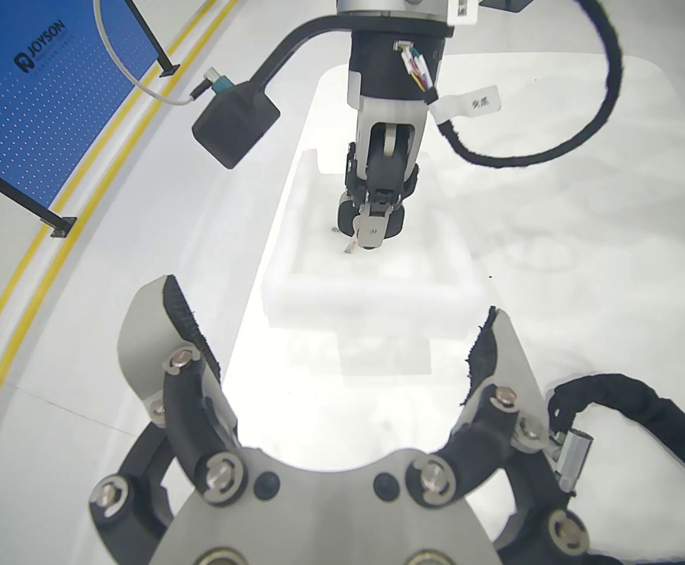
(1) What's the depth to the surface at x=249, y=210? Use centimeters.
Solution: About 128.1 centimeters.
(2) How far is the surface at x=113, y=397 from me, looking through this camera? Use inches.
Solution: Its depth is about 38.8 inches.
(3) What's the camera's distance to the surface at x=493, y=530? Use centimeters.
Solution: 22.7 centimeters from the camera.
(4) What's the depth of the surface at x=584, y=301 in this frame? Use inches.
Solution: 11.8 inches.
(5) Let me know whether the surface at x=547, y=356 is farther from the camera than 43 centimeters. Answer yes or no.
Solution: no
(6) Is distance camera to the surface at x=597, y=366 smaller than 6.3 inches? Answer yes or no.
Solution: no
